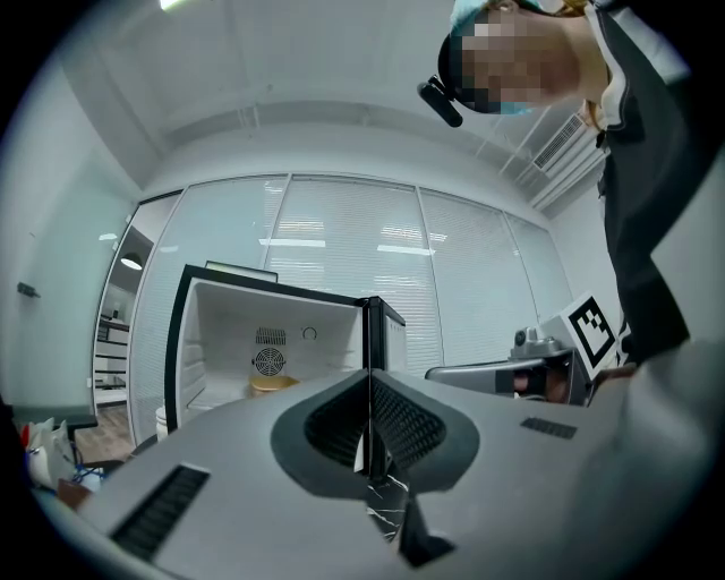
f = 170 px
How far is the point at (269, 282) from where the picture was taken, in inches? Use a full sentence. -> In camera coordinates, the point at (269, 282) has a depth of 12.6 in.
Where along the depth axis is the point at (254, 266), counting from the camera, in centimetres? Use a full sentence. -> The z-distance from the camera to the point at (254, 266) is 91.7 cm.
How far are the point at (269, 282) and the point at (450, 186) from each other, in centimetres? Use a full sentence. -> In the real scene, the point at (269, 282) and the point at (450, 186) are separated by 181.5 cm, point to point.
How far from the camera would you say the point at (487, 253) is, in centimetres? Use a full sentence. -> The camera is separated from the point at (487, 253) by 126.0 cm.
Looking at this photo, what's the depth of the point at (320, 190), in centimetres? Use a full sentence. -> The distance from the camera to the point at (320, 190) is 119.0 cm.
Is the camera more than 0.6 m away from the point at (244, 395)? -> No.
